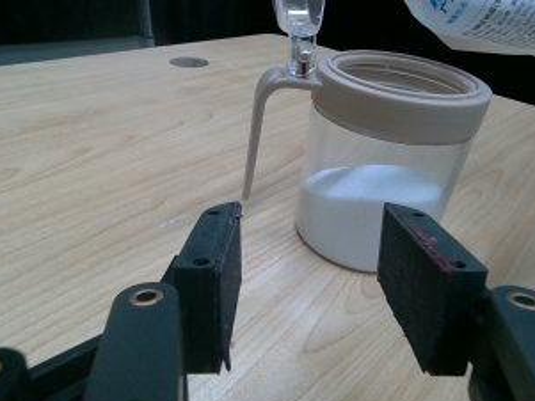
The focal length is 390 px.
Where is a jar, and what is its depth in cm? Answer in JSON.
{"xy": [381, 160], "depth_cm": 16.6}
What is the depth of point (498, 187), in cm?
29.2
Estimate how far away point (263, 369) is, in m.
0.151
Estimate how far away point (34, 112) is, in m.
0.326
